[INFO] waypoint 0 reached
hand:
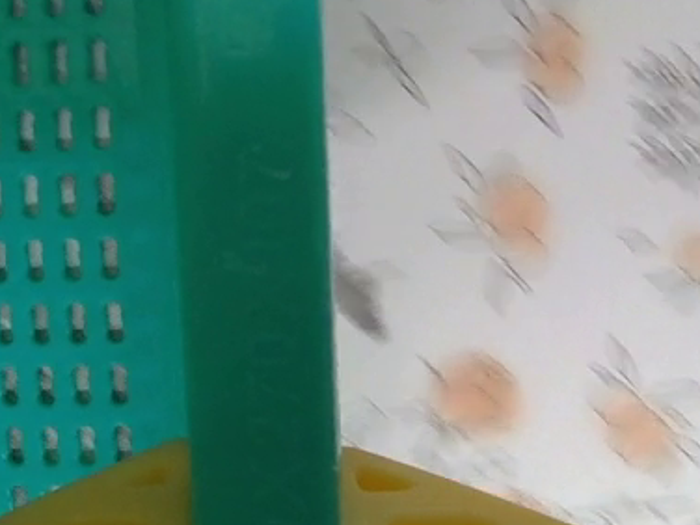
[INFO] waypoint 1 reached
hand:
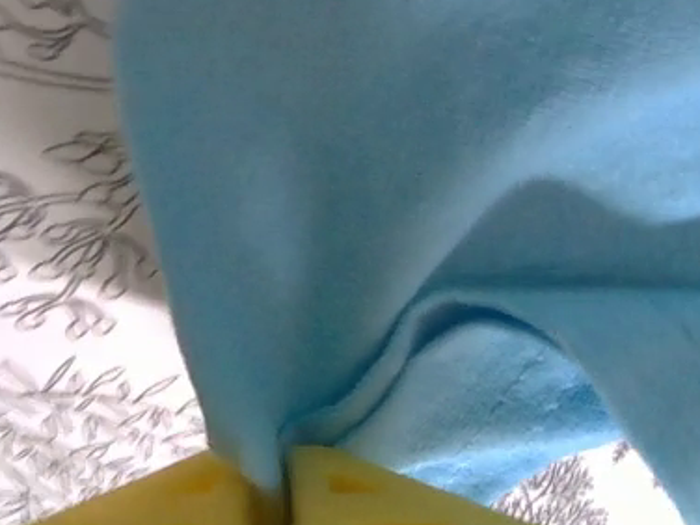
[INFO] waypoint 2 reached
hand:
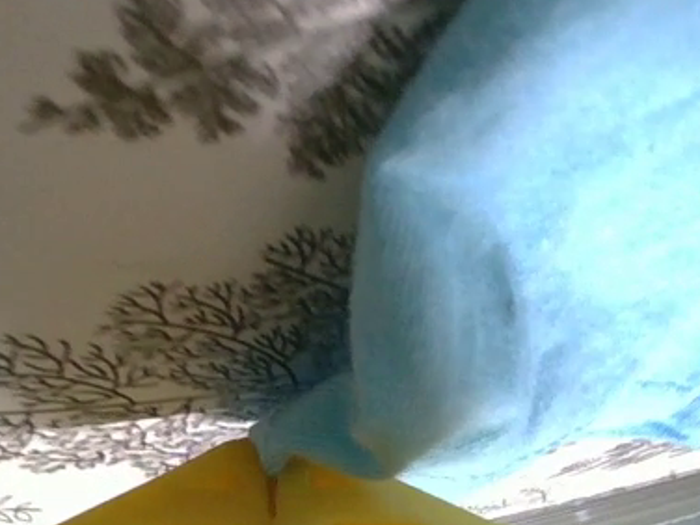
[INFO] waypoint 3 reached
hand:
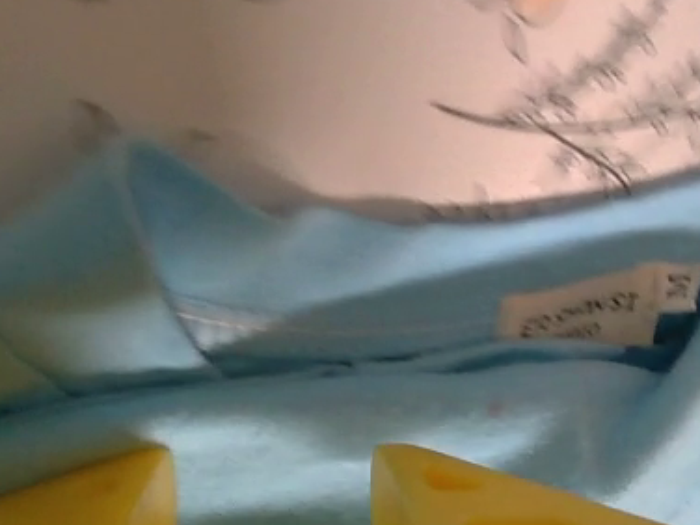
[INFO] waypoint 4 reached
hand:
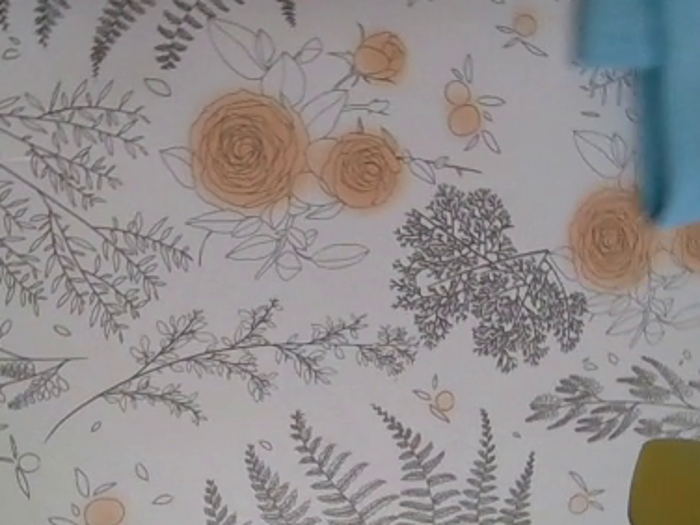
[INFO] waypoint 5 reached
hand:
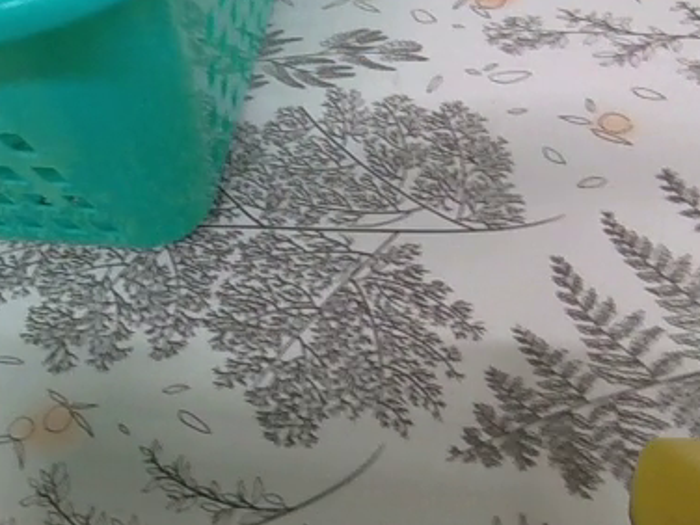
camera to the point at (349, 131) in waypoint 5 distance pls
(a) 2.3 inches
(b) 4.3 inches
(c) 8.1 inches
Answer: (c)
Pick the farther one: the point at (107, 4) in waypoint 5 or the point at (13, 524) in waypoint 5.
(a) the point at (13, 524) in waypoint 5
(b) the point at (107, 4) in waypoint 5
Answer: (a)
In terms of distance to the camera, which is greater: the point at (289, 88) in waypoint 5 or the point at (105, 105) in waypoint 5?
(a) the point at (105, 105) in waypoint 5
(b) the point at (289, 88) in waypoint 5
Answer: (b)
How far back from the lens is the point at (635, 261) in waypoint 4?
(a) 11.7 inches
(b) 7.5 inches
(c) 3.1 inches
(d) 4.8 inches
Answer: (a)
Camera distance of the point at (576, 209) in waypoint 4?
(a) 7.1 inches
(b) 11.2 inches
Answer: (b)
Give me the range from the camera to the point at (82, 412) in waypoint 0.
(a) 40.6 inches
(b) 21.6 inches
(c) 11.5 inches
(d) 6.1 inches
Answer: (d)
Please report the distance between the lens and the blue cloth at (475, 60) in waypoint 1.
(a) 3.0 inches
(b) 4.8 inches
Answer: (a)
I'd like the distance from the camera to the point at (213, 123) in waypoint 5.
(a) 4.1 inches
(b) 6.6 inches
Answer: (b)
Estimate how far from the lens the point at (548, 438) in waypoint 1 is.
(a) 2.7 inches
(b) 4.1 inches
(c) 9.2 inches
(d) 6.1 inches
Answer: (b)
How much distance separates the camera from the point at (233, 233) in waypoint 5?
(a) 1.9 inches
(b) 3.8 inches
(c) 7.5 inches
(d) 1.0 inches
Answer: (c)
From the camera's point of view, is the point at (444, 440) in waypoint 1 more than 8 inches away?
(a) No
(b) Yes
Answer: (a)
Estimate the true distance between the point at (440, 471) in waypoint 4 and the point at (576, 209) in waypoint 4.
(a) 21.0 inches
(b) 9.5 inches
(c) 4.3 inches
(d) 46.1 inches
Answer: (c)
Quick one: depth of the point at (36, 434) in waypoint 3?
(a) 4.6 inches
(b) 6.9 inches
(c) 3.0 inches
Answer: (c)
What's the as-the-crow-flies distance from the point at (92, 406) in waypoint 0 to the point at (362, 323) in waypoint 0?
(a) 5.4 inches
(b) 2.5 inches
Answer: (b)
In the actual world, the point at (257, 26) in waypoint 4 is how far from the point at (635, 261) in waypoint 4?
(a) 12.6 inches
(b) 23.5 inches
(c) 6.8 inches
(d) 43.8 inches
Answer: (c)
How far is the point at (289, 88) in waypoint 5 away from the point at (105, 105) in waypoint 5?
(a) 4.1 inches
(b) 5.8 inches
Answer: (a)
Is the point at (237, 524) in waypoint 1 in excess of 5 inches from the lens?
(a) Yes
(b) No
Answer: (b)
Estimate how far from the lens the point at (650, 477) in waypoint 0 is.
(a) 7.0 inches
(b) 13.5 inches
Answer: (a)
